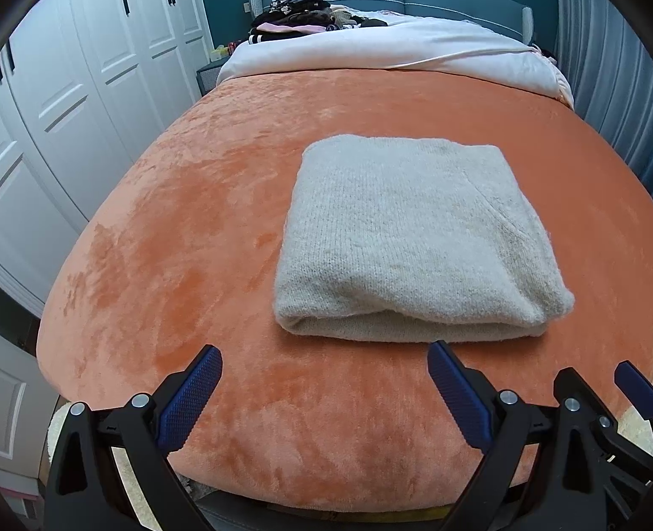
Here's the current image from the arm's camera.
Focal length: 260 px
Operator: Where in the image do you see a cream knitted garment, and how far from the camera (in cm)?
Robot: (412, 240), 18.1 cm
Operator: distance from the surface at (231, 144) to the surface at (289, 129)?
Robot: 10.7 cm
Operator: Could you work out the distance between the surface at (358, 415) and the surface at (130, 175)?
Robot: 55.7 cm
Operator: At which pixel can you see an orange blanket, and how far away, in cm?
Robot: (205, 230), 28.3 cm
